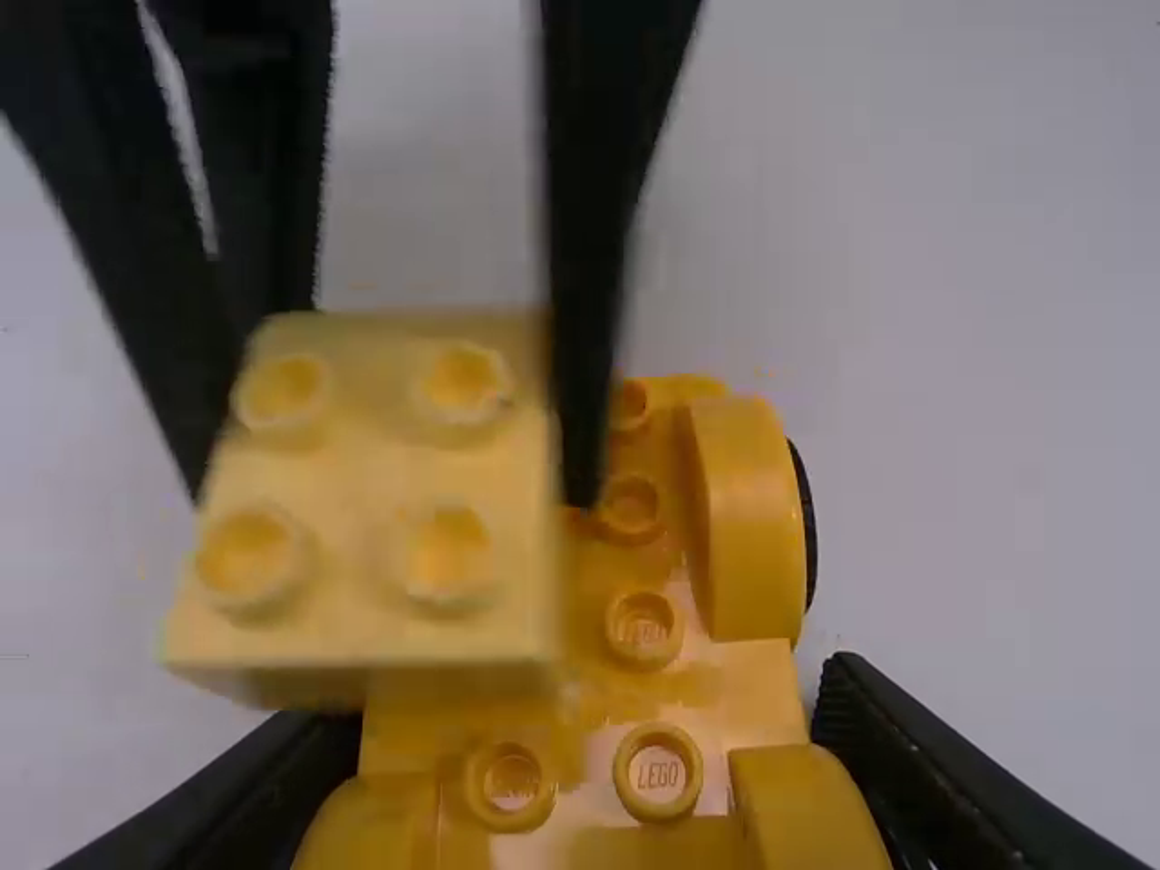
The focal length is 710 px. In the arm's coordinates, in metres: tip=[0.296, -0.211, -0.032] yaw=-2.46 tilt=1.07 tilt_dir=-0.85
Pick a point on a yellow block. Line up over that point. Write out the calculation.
Yellow block: pixel (376, 524)
Spot straight below the gripper: (599, 698)
Offset right in the image ≈ -0.017 m
Offset up in the image ≈ 0.003 m
Image right, in the arm's axes = (cos(yaw), sin(yaw)) = (cos(-2.46), sin(-2.46)) = (-0.777, -0.630)
Image up, in the arm's axes = (-sin(yaw), cos(yaw)) = (0.630, -0.777)
Move = offset right * image right + offset up * image up = -0.017 * (-0.777, -0.630) + 0.003 * (0.630, -0.777) = (0.015, 0.008) m
Goal = tip + move = (0.296, -0.211) + (0.015, 0.008) = (0.311, -0.203) m
Length of the move = sqrt(0.015^2 + 0.008^2) = 0.017 m
Lined up before moving (within 0.02 m)? 0.017 < 0.02, so yes
